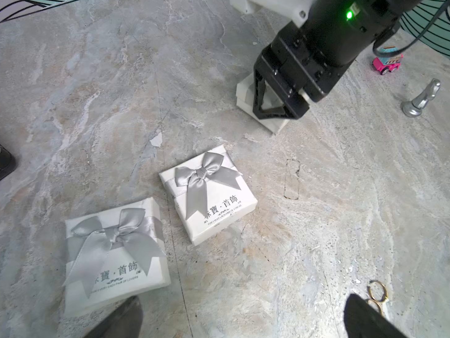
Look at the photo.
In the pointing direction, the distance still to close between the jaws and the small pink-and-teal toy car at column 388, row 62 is 34.9 cm.
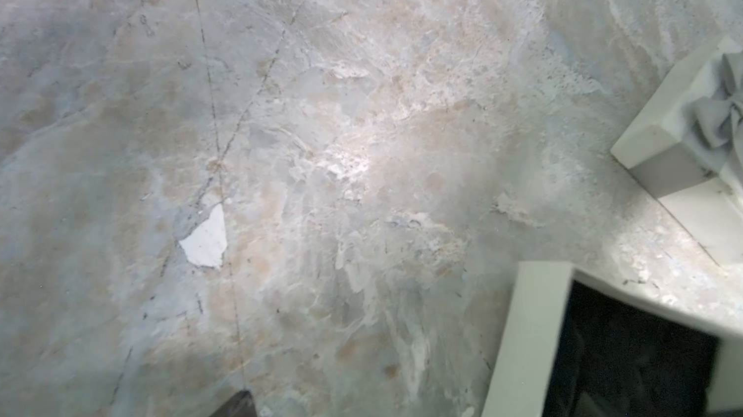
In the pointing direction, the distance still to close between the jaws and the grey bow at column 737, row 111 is 8.6 cm.
